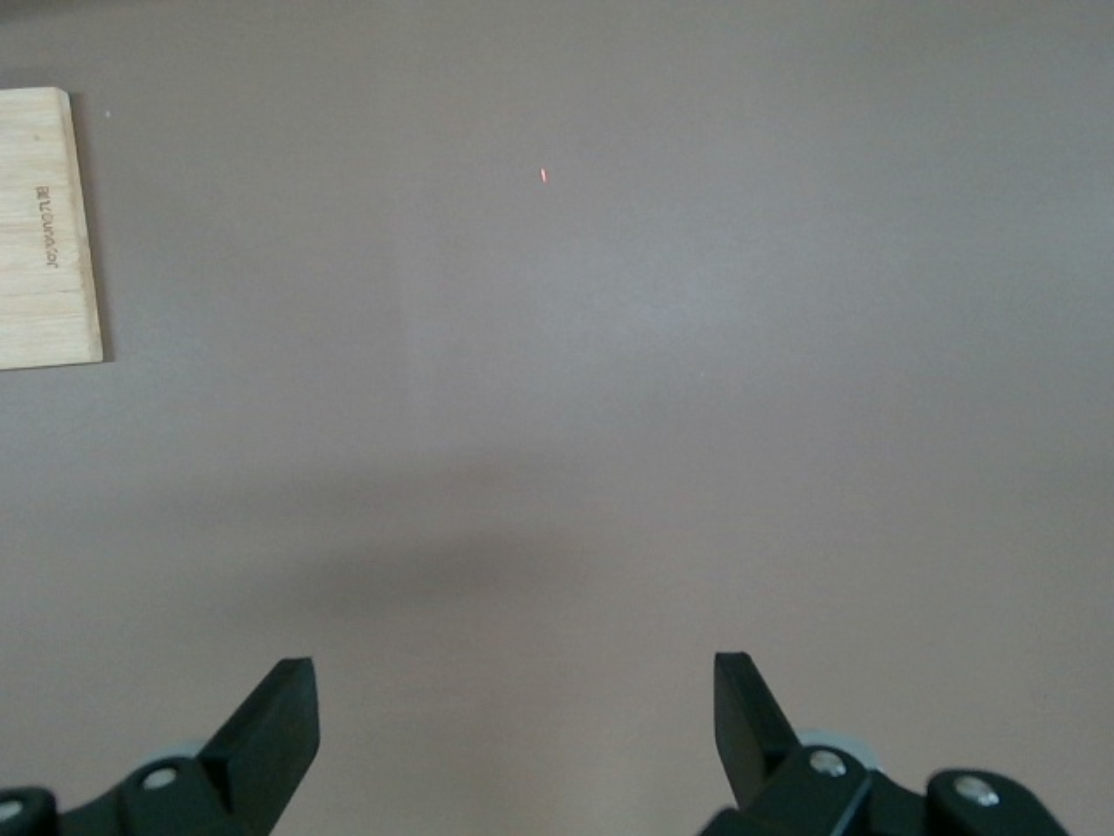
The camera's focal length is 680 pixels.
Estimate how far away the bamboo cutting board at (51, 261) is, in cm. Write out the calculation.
Actual size ≈ 24.3 cm
Opposite edges: (51, 89), (51, 364)
Size in the image = 364 − 89 = 275 px
Distance = focal length × actual size ÷ size in the image = 680 × 24.3 ÷ 275 = 60.1 cm
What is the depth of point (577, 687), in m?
0.650
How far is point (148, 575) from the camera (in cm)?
63.7
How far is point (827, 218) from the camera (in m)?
0.615
